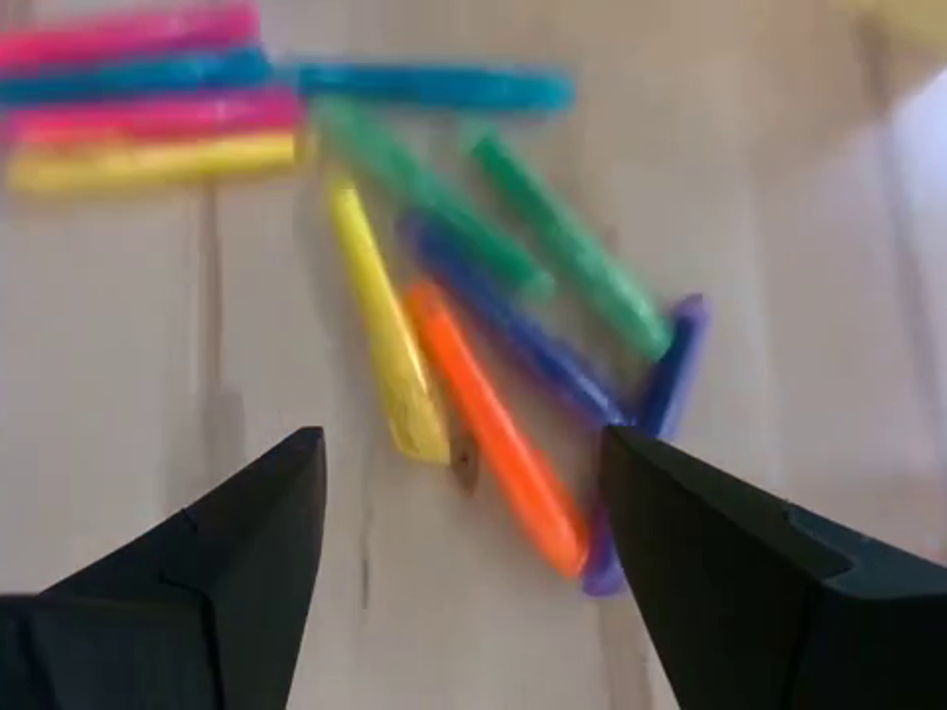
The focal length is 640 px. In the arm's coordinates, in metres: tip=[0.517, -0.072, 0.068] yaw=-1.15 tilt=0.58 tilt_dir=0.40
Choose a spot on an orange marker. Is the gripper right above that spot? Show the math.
Orange marker: at (539, 499)
Where the gripper would land: (448, 473)
Error right in the image ≈ 0.023 m
Error up in the image ≈ -0.007 m
Image right, in the arm's axes = (cos(yaw), sin(yaw)) = (cos(-1.15), sin(-1.15)) = (0.408, -0.913)
Image up, in the arm's axes = (-sin(yaw), cos(yaw)) = (0.913, 0.408)
Move = error right · image right + error up · image up = 0.023 · (0.408, -0.913) + (-0.007) · (0.913, 0.408) = (0.003, -0.024) m
New position = tip + move = (0.517, -0.072) + (0.003, -0.024) = (0.520, -0.096) m
Distance to move = √(0.003² + (-0.024)²) = 0.024 m
Lined up (within 0.02 m)? 0.024 ≥ 0.02, so no
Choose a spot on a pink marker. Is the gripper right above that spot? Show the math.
Pink marker: at (257, 109)
Where the gripper would land: (448, 473)
Error right in the image ≈ -0.056 m
Error up in the image ≈ 0.104 m
Image right, in the arm's axes = (cos(yaw), sin(yaw)) = (cos(-1.15), sin(-1.15)) = (0.408, -0.913)
Image up, in the arm's axes = (-sin(yaw), cos(yaw)) = (0.913, 0.408)
Move = error right · image right + error up · image up = -0.056 · (0.408, -0.913) + 0.104 · (0.913, 0.408) = (0.072, 0.094) m
New position = tip + move = (0.517, -0.072) + (0.072, 0.094) = (0.589, 0.022) m
Distance to move = √(0.072² + 0.094²) = 0.118 m
Lined up (within 0.02 m)? 0.118 ≥ 0.02, so no
